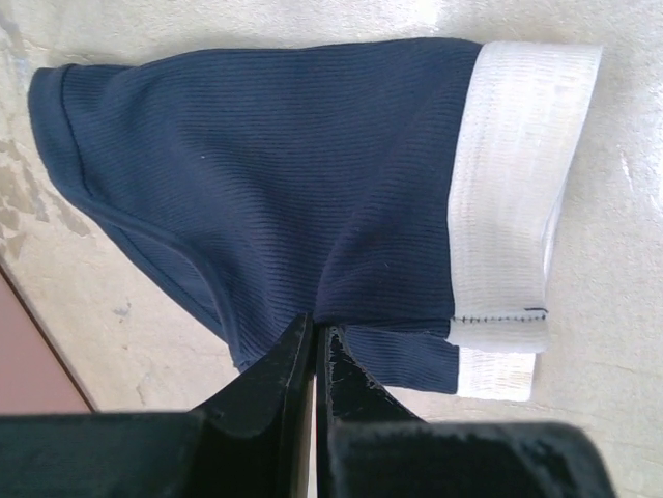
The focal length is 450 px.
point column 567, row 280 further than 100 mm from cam Yes
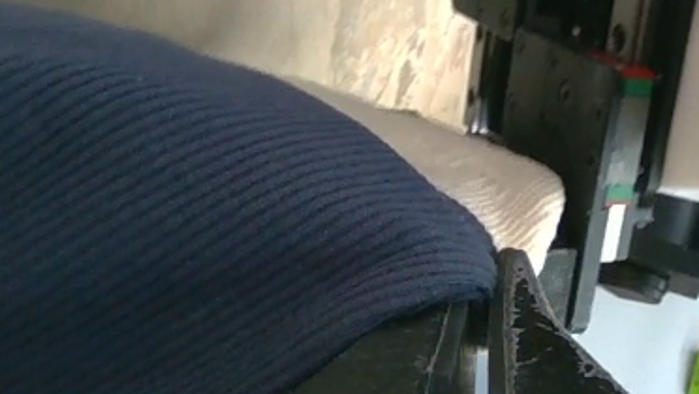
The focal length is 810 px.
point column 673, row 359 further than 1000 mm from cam Yes
